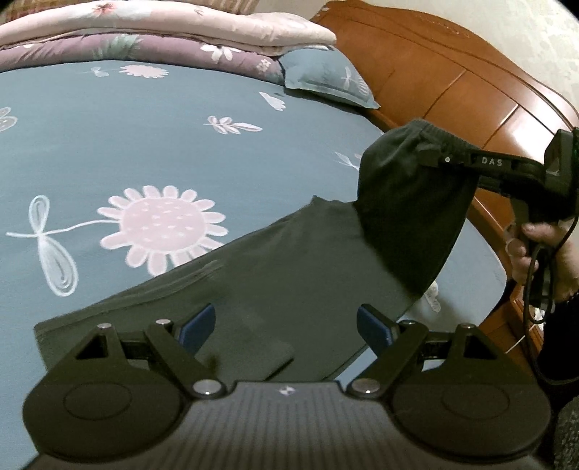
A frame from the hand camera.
(1) How much distance separates the camera from the dark green garment at pixel (275, 268)? No need to be exact. Say it as you would aloud.
Solution: two hundred seventy-six millimetres
(2) In this picture, how far from the camera is the bed at pixel (152, 152)? No need to be exact. Say it as you would aloud.
Solution: three hundred forty millimetres
(3) Estimate the camera's range to the surface at (286, 239). No need to be exact. Say it as you would aloud.
Solution: three hundred eleven millimetres
